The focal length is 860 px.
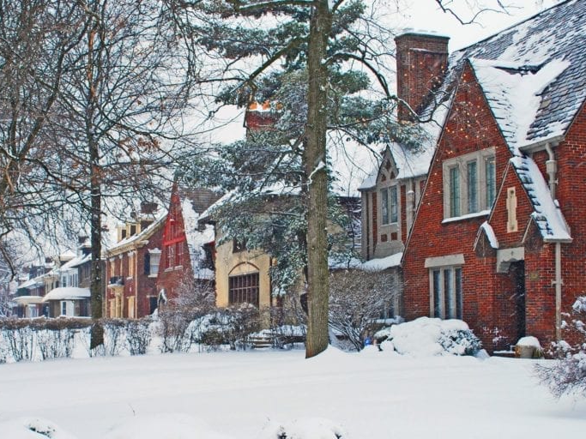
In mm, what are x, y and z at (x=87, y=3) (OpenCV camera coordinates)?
(-2433, -2561, 10237)

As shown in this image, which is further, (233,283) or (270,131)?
(233,283)

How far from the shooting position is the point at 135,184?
41.2 feet

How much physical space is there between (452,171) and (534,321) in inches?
221

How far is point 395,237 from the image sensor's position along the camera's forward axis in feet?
92.5

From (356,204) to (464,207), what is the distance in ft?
40.7

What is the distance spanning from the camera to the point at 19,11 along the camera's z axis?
10789mm

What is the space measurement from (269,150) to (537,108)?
7.58 m

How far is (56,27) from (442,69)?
2164 centimetres

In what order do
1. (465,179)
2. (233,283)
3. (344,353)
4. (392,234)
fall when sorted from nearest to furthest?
1. (344,353)
2. (465,179)
3. (392,234)
4. (233,283)

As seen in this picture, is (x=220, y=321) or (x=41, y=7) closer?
(x=41, y=7)

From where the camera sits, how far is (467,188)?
23298mm

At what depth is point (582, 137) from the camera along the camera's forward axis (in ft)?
66.0

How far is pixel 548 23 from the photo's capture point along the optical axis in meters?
25.7

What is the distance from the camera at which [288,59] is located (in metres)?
27.6

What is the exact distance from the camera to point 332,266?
2952 centimetres

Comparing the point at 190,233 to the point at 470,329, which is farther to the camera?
the point at 190,233

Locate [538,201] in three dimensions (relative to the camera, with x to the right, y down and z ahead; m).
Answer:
(5.75, -0.41, 20.06)

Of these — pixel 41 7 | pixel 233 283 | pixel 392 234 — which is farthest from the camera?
pixel 233 283

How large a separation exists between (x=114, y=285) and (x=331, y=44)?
3479cm

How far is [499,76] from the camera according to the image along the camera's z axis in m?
22.9

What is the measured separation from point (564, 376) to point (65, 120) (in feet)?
28.9

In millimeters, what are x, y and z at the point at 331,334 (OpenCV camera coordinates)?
(1231, 3679, 27392)
